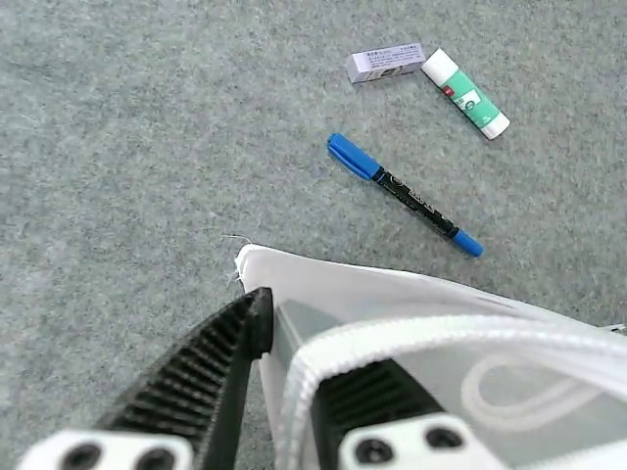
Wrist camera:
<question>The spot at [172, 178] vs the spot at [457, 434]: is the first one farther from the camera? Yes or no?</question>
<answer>yes</answer>
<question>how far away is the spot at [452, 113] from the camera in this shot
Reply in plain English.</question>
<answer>About 0.316 m from the camera.</answer>
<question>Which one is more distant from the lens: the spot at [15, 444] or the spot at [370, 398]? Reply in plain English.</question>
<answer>The spot at [15, 444] sits farther back.</answer>
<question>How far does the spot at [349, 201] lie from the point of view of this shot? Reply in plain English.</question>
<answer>0.289 m, roughly.</answer>
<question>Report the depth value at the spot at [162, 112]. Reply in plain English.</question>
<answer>Estimated at 0.263 m.</answer>
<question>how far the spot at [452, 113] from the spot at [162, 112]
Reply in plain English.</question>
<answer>Approximately 0.197 m.</answer>
